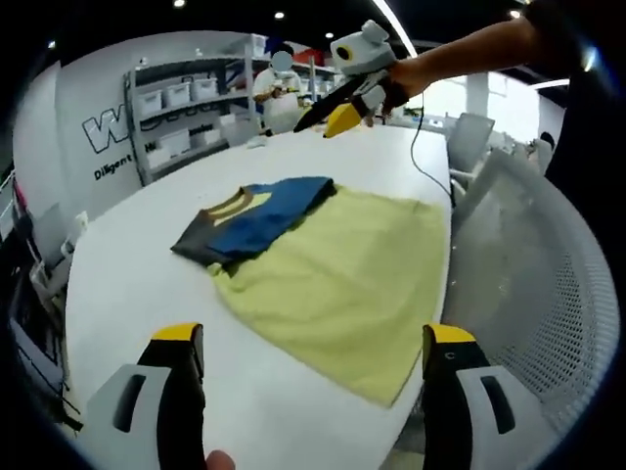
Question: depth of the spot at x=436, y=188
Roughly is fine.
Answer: 45 cm

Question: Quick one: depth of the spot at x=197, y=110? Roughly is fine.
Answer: 212 cm

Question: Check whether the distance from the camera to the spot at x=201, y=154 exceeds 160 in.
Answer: No

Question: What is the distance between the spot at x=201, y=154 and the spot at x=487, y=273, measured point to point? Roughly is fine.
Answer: 286 cm

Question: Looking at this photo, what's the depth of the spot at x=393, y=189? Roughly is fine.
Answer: 45 cm

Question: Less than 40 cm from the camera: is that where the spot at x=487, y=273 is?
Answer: Yes

